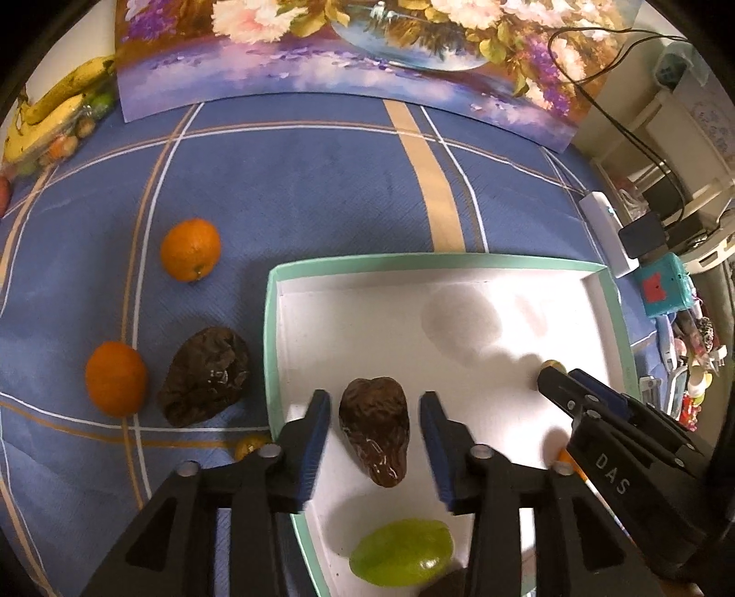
Question: To reach the small orange fruit at pixel 189,247 starting at the green fruit at pixel 407,552, which would be the wrong way to move in the image, left or right?
Answer: right

Question: If the photo were rotated 360 degrees, which side would the small orange fruit at pixel 189,247 end up on, left or right?
Answer: left

